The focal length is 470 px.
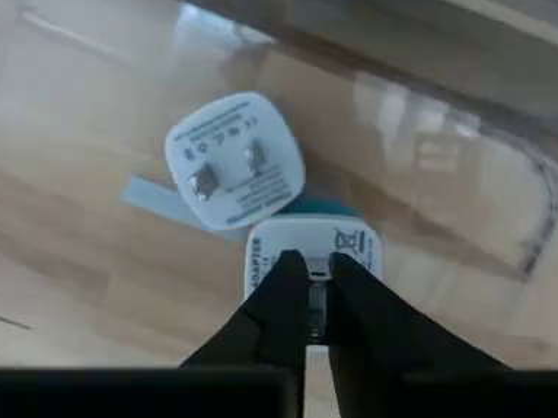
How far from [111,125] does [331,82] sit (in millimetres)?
70

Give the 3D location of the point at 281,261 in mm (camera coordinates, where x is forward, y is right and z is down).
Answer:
(100, 1, 11)

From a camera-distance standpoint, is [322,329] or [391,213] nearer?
[322,329]

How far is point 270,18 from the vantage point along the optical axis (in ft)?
0.452

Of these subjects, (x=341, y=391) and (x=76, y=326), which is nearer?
(x=341, y=391)

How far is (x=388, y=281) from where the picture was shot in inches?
6.19

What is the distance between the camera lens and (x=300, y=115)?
145 millimetres

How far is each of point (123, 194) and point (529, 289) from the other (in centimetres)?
13.5

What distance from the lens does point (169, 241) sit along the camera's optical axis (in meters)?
0.157

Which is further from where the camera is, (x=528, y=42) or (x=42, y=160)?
(x=42, y=160)

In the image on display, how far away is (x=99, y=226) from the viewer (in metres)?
0.157

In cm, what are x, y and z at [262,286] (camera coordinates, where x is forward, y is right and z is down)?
(8.7, -0.3, 1.4)

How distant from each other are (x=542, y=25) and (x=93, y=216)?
0.146 m

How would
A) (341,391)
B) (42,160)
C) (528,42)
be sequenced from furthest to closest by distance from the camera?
1. (42,160)
2. (528,42)
3. (341,391)

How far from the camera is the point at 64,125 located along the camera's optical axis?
5.89 inches

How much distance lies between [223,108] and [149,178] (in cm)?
5.3

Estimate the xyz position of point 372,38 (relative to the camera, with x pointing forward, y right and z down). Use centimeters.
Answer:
(13.7, 2.7, -5.0)

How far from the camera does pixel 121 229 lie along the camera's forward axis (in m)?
0.157

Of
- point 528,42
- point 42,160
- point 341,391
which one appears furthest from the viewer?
point 42,160

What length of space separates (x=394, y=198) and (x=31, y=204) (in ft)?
0.390

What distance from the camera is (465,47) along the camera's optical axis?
5.29 inches

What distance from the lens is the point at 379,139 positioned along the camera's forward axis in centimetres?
14.6

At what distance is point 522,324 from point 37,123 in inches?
6.72
